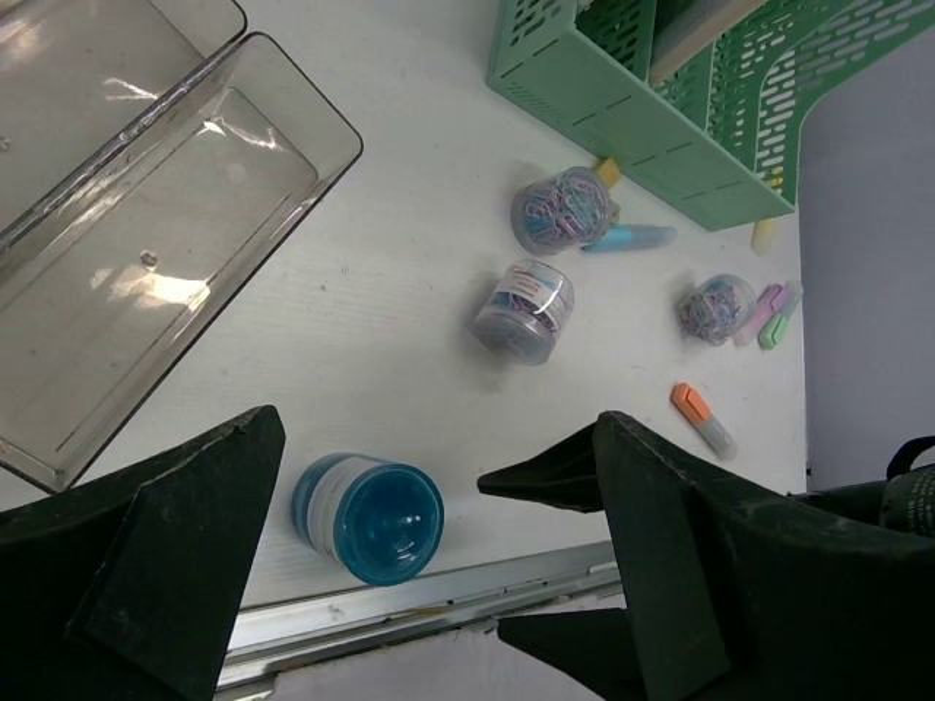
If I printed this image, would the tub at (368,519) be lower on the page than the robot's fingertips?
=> Yes.
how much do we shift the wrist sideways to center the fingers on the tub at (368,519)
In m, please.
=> It comes to 0.041 m left.
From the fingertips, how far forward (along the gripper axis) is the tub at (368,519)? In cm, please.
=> Still 4.2 cm.
